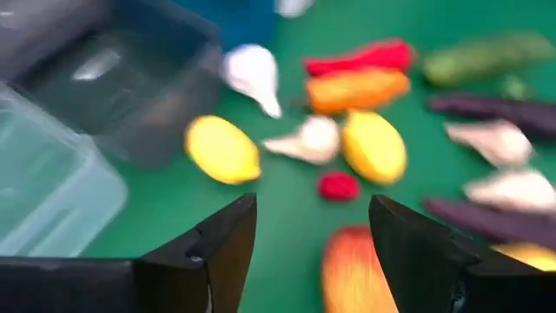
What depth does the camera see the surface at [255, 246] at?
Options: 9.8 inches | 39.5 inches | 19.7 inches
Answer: 9.8 inches
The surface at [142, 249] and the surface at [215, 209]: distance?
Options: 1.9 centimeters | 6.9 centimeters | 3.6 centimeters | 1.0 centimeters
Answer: 6.9 centimeters
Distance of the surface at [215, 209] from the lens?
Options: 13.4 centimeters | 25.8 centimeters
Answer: 25.8 centimeters
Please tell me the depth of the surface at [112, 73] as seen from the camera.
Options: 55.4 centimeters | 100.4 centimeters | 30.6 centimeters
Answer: 30.6 centimeters
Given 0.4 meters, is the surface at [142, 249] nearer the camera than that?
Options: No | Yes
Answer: Yes
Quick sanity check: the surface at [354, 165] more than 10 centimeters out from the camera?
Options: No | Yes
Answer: Yes
